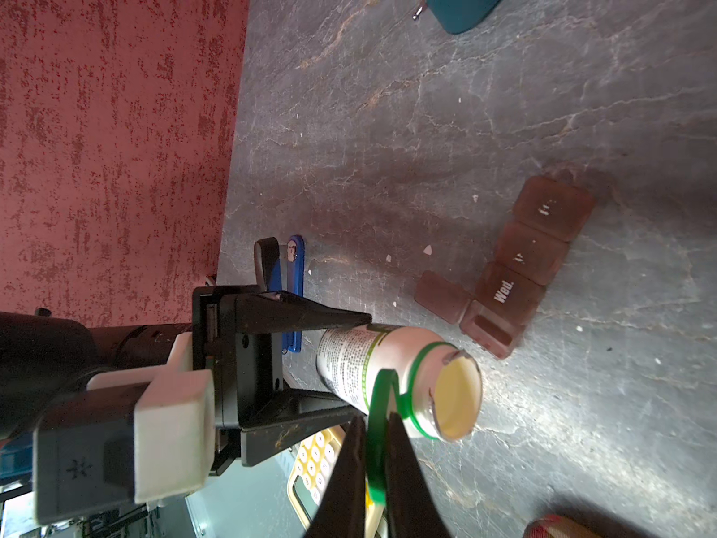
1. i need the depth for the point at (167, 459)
4.2 inches
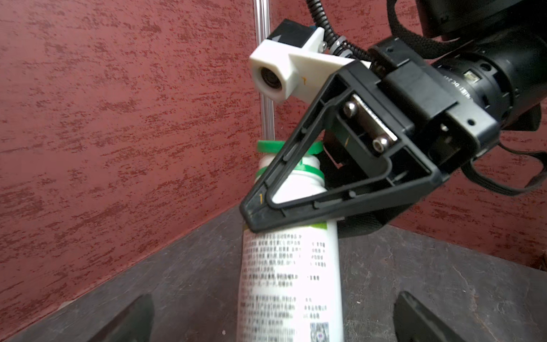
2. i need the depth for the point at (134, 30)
19.0 inches
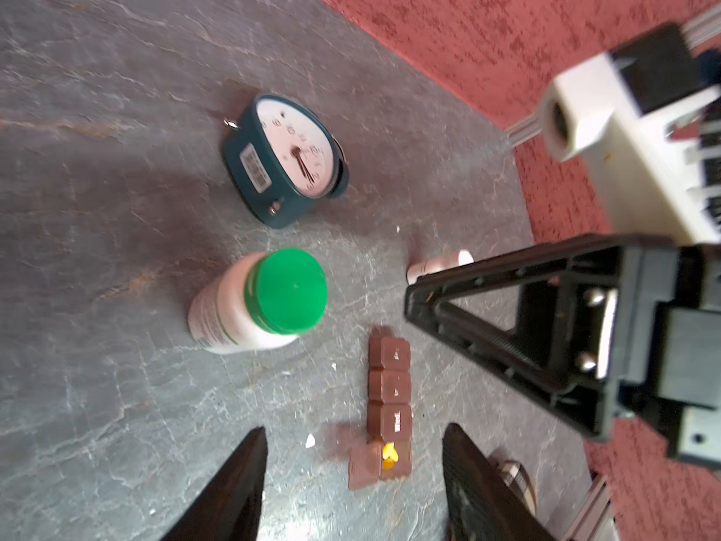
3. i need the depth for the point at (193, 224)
9.0 inches
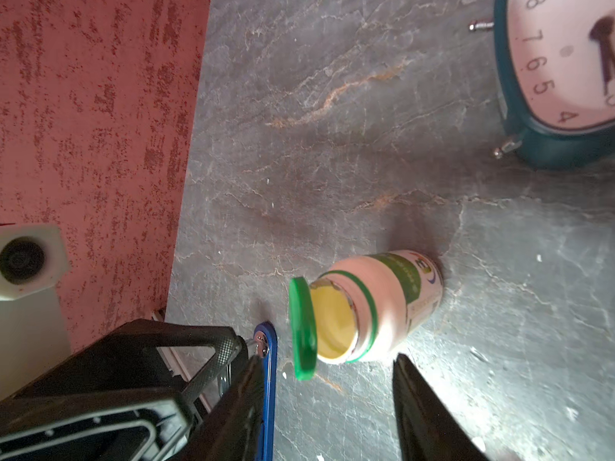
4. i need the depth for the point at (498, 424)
6.3 inches
